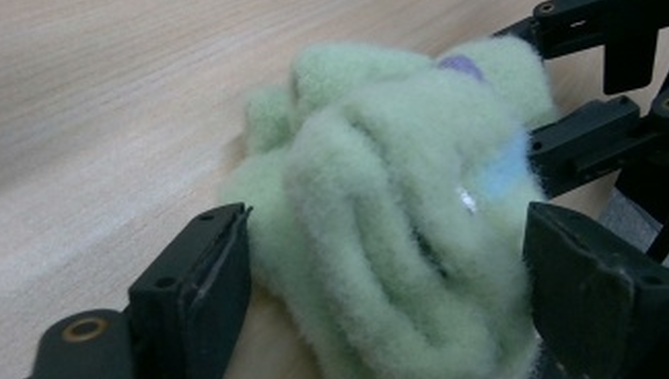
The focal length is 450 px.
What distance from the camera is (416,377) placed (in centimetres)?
7.9

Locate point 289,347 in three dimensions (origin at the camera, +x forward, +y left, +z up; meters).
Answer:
(0.114, 0.011, -0.040)

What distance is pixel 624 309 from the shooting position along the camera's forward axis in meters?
0.059

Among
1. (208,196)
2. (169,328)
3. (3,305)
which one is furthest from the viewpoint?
(208,196)

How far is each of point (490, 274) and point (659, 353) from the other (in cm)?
2.8

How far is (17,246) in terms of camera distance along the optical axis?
0.100 m

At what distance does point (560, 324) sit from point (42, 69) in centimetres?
13.5

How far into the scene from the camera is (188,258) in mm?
72

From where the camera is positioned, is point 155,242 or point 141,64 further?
point 141,64

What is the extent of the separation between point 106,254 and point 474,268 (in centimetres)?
8.3

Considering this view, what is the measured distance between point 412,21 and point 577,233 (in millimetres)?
149

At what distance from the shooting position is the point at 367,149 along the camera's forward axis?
0.077m

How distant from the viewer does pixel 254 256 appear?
0.320 feet

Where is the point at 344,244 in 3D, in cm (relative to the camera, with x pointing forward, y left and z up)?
(7.9, -0.2, -1.0)

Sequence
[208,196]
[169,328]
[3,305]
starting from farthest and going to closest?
[208,196] > [3,305] > [169,328]

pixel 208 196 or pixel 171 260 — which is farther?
pixel 208 196

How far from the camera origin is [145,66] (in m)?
0.133

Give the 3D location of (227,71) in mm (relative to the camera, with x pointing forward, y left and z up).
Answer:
(145, 34, 38)

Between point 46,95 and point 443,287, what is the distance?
0.109m

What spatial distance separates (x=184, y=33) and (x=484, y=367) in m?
0.128

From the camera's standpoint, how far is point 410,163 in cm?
7.7

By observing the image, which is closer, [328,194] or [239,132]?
[328,194]

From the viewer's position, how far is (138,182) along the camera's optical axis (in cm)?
11.7
